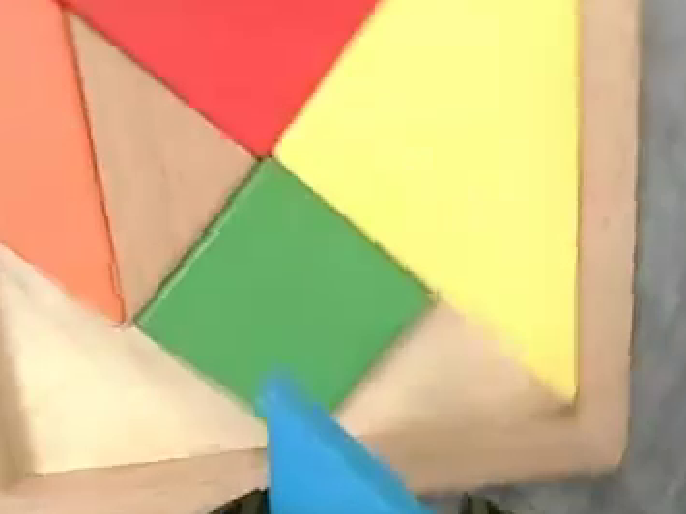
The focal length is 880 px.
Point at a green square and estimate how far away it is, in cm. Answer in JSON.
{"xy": [281, 290], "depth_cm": 15.0}
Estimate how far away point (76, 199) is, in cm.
14.2
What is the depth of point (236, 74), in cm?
13.7
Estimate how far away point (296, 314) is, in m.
0.15
